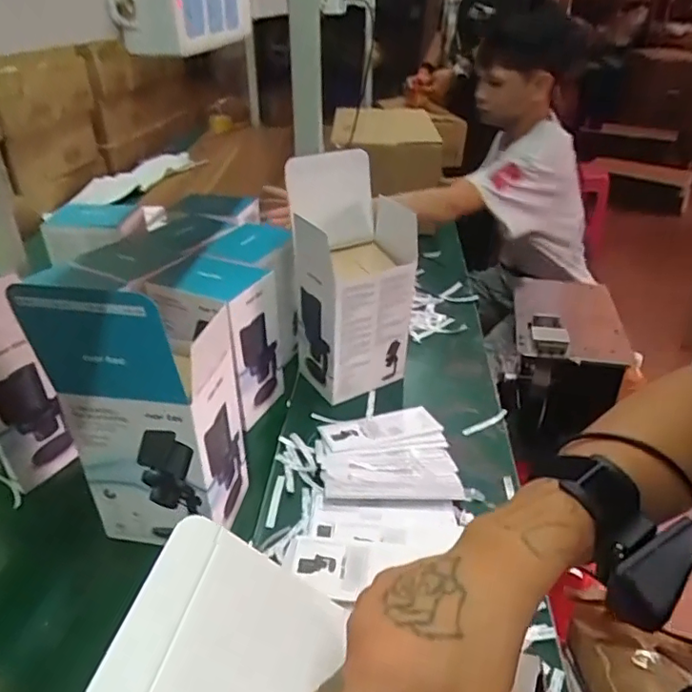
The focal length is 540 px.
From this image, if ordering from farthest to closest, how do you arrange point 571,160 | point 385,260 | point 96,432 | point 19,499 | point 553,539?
point 571,160 → point 385,260 → point 19,499 → point 96,432 → point 553,539

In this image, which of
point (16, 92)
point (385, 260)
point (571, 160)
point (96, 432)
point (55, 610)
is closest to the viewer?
point (96, 432)

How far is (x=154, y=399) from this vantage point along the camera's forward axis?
21.65 inches

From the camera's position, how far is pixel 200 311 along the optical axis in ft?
2.497

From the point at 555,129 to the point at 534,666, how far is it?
1182mm

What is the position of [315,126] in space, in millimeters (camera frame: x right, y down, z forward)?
(-45, -321, 796)

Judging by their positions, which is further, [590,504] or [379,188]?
[379,188]

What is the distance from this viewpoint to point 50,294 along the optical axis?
474 mm

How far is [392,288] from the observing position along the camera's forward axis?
864 mm

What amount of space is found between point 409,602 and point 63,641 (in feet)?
3.369

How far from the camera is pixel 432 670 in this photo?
0.845 feet

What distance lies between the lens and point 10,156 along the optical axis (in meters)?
1.565

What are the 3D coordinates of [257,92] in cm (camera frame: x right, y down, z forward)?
(-40.4, -115.9, 249.2)

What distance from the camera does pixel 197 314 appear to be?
30.21 inches

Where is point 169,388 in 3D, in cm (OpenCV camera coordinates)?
(-17.3, 4.1, 53.1)

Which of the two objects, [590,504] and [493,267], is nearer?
[590,504]

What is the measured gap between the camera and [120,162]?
7.380 ft

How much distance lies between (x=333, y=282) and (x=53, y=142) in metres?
1.400

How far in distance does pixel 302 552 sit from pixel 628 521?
0.423m

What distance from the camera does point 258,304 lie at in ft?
2.600

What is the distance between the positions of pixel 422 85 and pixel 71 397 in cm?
190.2

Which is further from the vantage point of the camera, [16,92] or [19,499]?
[16,92]

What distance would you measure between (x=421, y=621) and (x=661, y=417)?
0.198 m
